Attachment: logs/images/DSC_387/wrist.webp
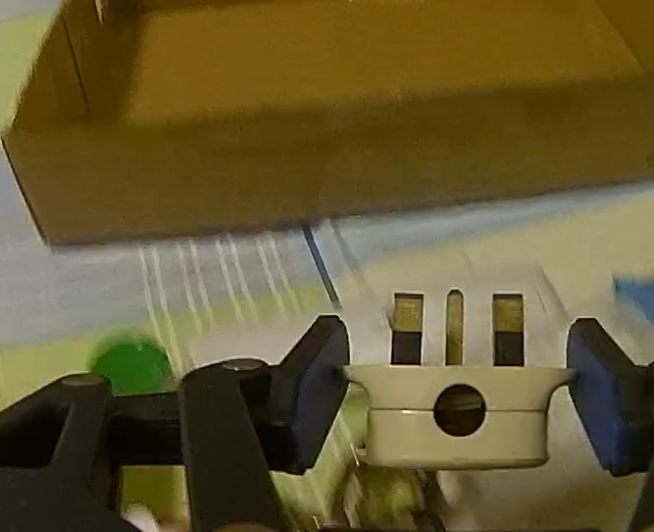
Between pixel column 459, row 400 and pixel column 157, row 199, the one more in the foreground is pixel column 459, row 400.
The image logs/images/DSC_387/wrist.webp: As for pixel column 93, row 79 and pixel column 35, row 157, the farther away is pixel column 93, row 79.
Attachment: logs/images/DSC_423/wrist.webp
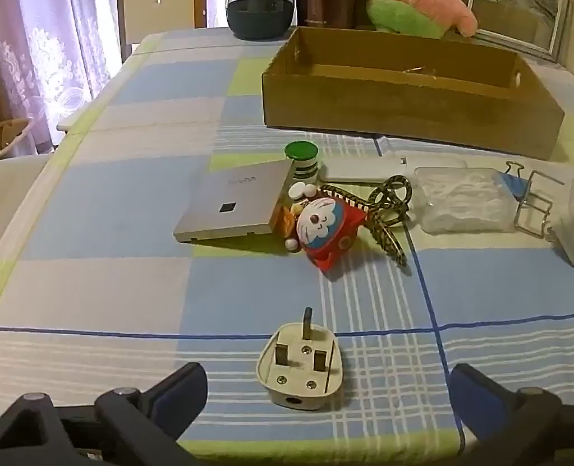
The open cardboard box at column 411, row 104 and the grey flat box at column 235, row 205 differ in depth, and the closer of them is the grey flat box.
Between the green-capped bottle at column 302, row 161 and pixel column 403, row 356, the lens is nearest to pixel column 403, row 356.
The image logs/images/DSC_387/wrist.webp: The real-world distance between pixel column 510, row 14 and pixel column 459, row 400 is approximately 365 millimetres.
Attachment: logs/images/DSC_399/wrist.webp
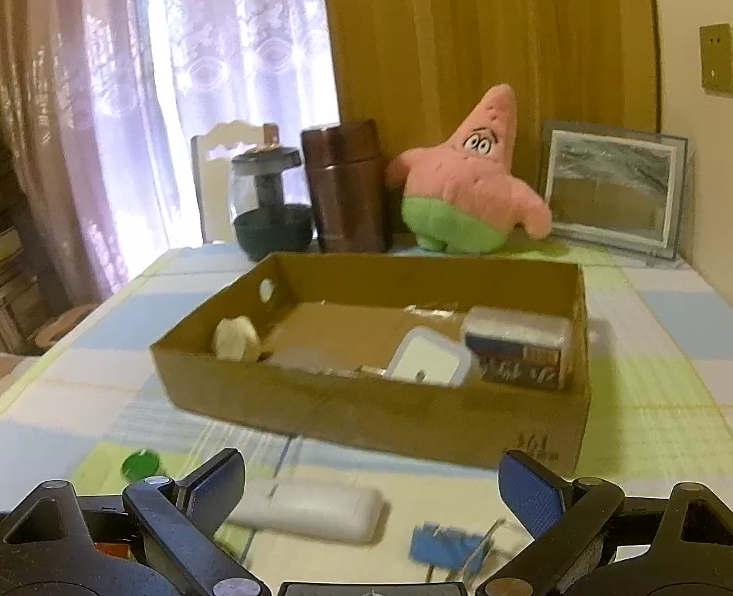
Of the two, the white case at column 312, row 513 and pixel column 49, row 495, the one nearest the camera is pixel column 49, row 495.
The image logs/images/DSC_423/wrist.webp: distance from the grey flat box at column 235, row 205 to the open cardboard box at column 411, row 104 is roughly 218 millimetres
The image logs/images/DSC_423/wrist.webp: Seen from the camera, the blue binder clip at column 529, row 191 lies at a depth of 346 millimetres.
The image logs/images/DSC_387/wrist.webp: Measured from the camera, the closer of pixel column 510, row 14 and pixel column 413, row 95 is pixel column 413, row 95.
